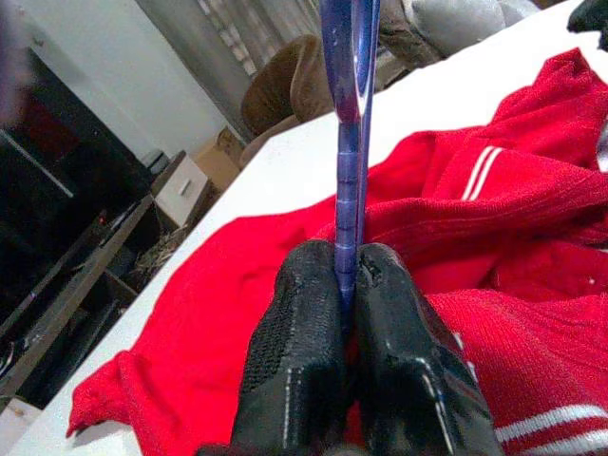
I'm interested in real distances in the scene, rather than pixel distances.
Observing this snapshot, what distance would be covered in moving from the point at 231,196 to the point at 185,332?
1.151ft

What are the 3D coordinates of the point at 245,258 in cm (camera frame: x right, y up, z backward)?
(-6.5, -3.0, -40.0)

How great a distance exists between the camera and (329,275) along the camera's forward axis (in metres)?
0.08

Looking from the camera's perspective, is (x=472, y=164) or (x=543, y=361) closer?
(x=543, y=361)

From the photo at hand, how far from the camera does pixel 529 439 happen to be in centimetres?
9.2

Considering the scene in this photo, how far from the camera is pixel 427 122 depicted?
44.2 centimetres

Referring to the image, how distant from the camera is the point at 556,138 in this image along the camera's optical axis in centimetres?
21.7

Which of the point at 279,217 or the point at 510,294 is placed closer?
the point at 510,294

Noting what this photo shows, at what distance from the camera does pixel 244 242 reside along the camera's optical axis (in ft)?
1.48

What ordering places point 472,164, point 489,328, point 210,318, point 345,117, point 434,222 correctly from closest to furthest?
point 345,117 → point 489,328 → point 434,222 → point 472,164 → point 210,318

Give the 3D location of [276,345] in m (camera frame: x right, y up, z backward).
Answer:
(-0.005, -0.019, -0.061)

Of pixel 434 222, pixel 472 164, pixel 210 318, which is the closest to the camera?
pixel 434 222

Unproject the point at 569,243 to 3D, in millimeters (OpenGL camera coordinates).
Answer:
(121, -6, -175)

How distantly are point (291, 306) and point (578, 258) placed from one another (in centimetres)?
16.1

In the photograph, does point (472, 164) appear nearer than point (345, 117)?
No

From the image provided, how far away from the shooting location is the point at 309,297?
69 millimetres

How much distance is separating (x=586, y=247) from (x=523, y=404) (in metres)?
0.12

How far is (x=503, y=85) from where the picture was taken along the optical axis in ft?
1.32

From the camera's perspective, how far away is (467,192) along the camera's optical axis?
0.22 m

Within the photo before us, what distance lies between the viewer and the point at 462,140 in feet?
0.92

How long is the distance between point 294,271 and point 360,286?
0.01 meters

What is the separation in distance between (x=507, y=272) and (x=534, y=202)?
0.04 meters
